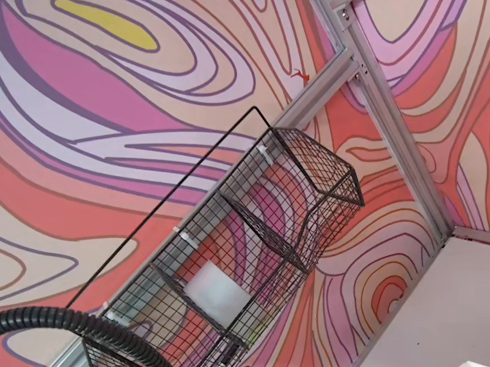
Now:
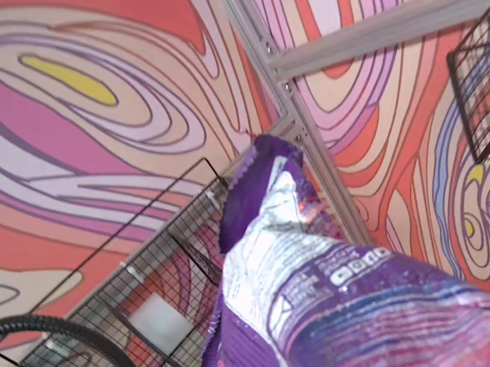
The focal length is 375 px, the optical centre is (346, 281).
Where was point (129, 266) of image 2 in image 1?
[182, 232]
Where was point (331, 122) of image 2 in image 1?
[395, 55]
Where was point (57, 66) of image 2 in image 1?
[92, 8]
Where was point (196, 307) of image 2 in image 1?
[252, 273]
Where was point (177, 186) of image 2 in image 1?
[227, 141]
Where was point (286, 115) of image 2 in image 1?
[342, 50]
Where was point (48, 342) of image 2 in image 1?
[108, 312]
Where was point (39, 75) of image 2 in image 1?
[75, 20]
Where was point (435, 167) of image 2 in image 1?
out of view
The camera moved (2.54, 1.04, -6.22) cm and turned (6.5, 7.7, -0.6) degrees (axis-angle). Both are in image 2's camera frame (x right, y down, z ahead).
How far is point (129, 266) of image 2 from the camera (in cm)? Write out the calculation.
Match in image 1: (182, 232)
Lens distortion: small
Corrected for the turn = (182, 232) rotated by (-6.5, -7.7, 0.6) degrees = (120, 271)
Shift in x = 120 - 129 = -9 px, too small to triangulate
Depth by eye ≈ 53.4 cm
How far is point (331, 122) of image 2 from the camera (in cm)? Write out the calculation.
Match in image 1: (395, 55)
Lens distortion: small, but non-square pixels can throw off triangulation
Depth by eye ≈ 68.0 cm
